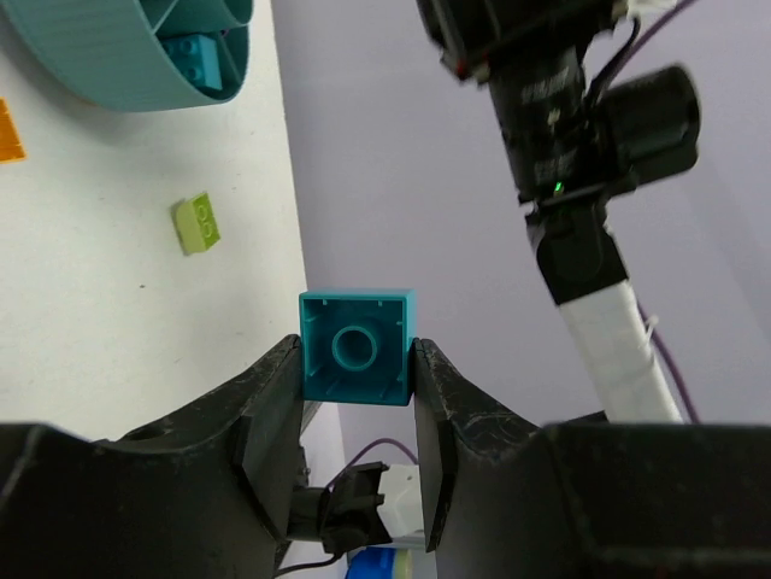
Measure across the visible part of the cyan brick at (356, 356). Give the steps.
Actual span: about 3.2 cm
Opposite edges: (356, 293), (356, 403)
Apparent span = 403 - 293 = 110 px
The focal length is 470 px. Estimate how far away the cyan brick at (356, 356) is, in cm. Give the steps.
Distance from the camera = focal length * actual span / apparent span = 470 * 3.2 / 110 = 13.7 cm
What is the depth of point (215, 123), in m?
0.49
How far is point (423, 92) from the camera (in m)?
0.70
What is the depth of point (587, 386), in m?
0.76
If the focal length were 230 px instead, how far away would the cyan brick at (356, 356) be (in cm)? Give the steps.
Distance from the camera = focal length * actual span / apparent span = 230 * 3.2 / 110 = 6.7 cm
